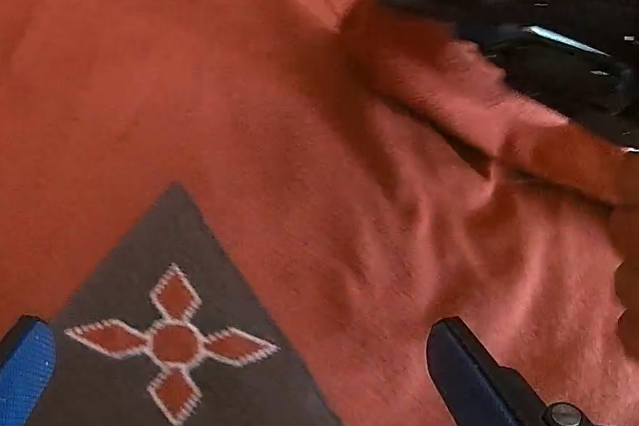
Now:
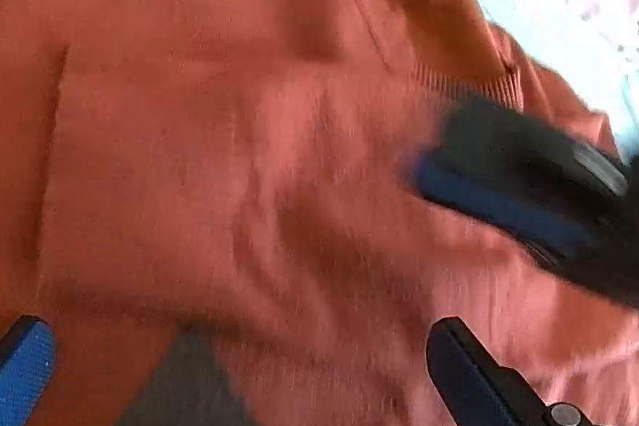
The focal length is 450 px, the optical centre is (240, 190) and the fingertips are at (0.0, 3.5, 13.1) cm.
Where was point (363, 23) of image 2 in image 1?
out of view
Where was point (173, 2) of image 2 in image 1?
out of view
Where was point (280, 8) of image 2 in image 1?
out of view
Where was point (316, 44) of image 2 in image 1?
[279, 12]
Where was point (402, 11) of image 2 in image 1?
out of view
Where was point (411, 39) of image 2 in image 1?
out of view
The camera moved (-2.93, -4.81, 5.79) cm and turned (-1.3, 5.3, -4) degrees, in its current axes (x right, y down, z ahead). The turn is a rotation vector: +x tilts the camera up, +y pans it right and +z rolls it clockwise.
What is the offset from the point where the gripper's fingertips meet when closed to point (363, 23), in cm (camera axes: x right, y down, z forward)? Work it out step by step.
In image 1: out of view, so can't triangulate
Estimated depth ~ 21.1 cm
Right of the camera ~ 6.2 cm
Down from the camera ~ -8.5 cm
Offset = (right, down, depth) - fingertips = (6.2, -8.5, 21.1) - (0.0, 3.5, 13.1) = (6.2, -12.0, 8.0) cm
Between the fingers? no
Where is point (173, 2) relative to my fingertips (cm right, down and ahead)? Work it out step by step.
In image 1: out of view, so can't triangulate
Estimated depth ~ 16.7 cm
Right of the camera ~ -2.7 cm
Down from the camera ~ -7.5 cm
Offset = (right, down, depth) - fingertips = (-2.7, -7.5, 16.7) - (0.0, 3.5, 13.1) = (-2.7, -11.0, 3.6) cm
Between the fingers? no
